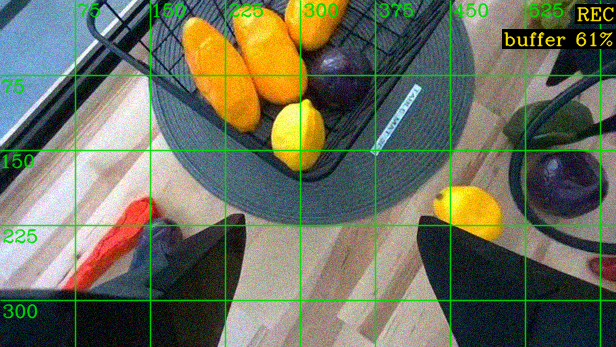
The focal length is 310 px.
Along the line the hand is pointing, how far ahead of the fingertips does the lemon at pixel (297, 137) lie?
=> around 19.3 cm
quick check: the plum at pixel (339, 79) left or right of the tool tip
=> right
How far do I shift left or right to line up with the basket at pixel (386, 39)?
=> 7.8 cm to the right
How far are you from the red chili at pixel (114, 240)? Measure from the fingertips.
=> around 27.8 cm
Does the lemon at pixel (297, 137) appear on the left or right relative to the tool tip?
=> left
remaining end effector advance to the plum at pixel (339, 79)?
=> around 21.5 cm
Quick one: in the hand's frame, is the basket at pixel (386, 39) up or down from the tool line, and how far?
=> 8.2 cm up
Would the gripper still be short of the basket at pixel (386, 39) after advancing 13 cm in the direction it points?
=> yes
